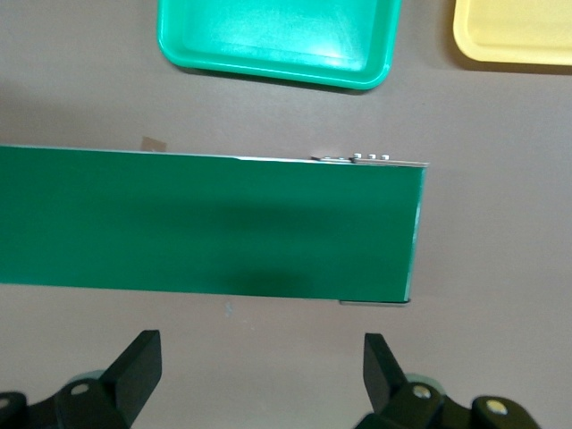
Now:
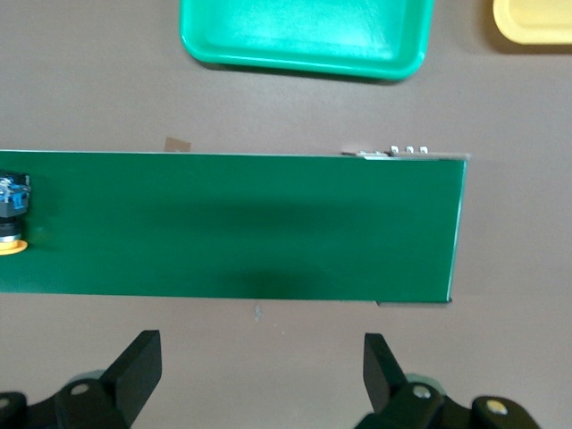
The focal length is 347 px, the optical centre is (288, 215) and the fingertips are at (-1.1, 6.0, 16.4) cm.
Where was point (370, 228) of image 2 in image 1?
[335, 230]
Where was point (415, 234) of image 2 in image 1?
[375, 237]
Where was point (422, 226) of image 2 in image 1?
[382, 229]
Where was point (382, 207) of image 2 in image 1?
[345, 210]
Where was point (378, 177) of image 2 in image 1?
[345, 182]
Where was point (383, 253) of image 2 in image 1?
[346, 254]
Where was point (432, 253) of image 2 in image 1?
[391, 255]
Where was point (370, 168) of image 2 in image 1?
[337, 173]
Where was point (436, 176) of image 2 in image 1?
[396, 182]
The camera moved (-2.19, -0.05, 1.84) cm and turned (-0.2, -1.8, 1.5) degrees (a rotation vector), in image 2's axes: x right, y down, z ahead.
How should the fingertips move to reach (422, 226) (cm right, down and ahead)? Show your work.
In image 1: (382, 229)
Lens distortion: small
Corrected for the turn = (382, 229) rotated by (0.2, 1.8, -1.5) degrees = (394, 225)
Shift in x = 394 − 422 = -28 px
Pixels from centre = 394 − 288 = 106 px
Depth = (focal length × move right − pixels from centre × move ahead) / shift = (347 × (-2.19) − 106 × 1.84) / (-28) = (-759.93 − 195.04) / (-28) = -954.97 / (-28) = 34.1 cm
Right of the camera = (x − centre x) × depth / focal length = (422 − 288) × 34.1 / 347 = 13.2 cm
Down from the camera = (y − centre y) × depth / focal length = (226 − 215) × 34.1 / 347 = 1.1 cm
Offset = (right, down, depth) − fingertips = (13.2, 1.1, 34.1) − (-1.1, 6.0, 16.4) = (14.3, -4.9, 17.7) cm
Between the fingers? no
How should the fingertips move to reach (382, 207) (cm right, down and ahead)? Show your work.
In image 1: (345, 210)
Lens distortion: small
Corrected for the turn = (345, 210) rotated by (0.2, 1.8, -1.5) degrees = (356, 207)
Shift in x = 356 − 382 = -26 px
Pixels from centre = 356 − 288 = 68 px
Depth = (focal length × move right − pixels from centre × move ahead) / shift = (347 × (-2.19) − 68 × 1.84) / (-26) = (-759.93 − 125.12) / (-26) = -885.05 / (-26) = 34.0 cm
Right of the camera = (x − centre x) × depth / focal length = (382 − 288) × 34.0 / 347 = 9.2 cm
Down from the camera = (y − centre y) × depth / focal length = (207 − 215) × 34.0 / 347 = -0.8 cm
Offset = (right, down, depth) − fingertips = (9.2, -0.8, 34.0) − (-1.1, 6.0, 16.4) = (10.3, -6.8, 17.6) cm
Between the fingers? no
